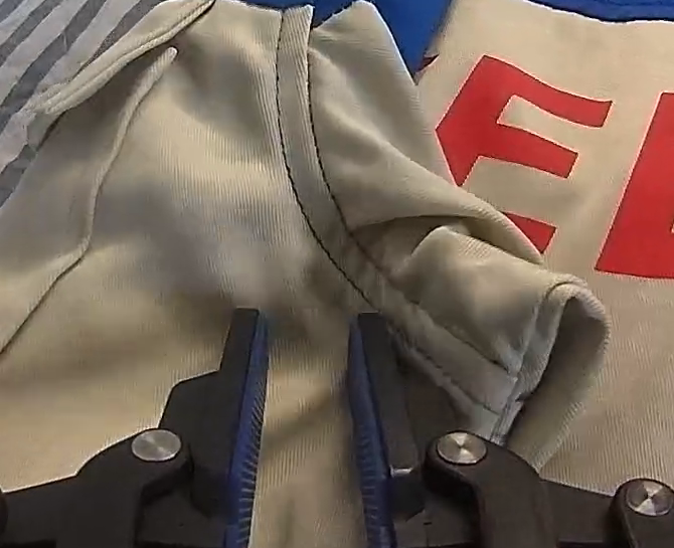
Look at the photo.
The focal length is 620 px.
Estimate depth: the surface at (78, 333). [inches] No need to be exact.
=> 5 inches
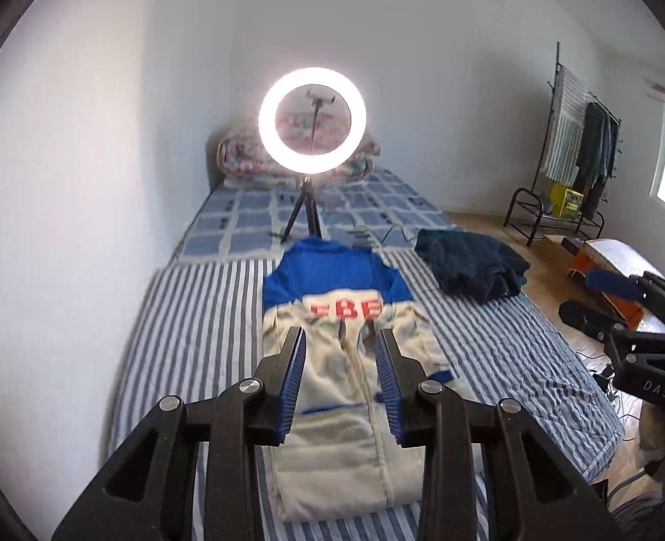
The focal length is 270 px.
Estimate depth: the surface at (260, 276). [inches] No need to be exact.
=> 24 inches
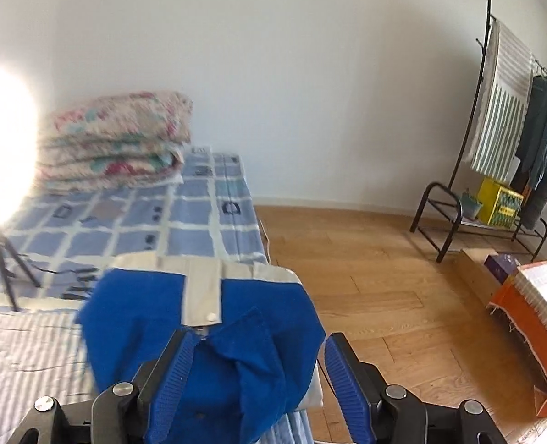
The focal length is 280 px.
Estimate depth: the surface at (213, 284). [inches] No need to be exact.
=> 17 inches
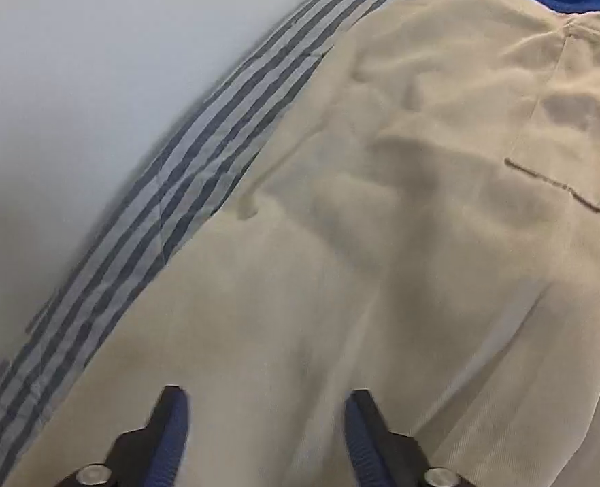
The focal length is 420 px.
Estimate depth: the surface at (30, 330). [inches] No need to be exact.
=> 12 inches
